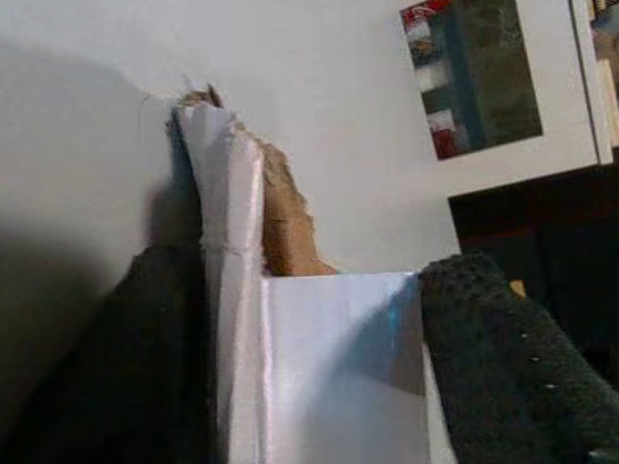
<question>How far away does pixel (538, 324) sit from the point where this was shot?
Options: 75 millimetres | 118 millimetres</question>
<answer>75 millimetres</answer>
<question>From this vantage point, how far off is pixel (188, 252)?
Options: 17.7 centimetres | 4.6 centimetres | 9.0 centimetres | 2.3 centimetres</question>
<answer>9.0 centimetres</answer>
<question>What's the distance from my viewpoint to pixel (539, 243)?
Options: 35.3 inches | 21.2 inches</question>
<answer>35.3 inches</answer>
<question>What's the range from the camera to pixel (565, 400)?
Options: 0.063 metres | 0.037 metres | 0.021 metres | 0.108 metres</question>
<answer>0.063 metres</answer>
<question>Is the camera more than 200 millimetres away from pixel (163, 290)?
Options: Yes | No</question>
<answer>No</answer>
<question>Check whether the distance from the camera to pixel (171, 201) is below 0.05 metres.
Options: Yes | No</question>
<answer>No</answer>
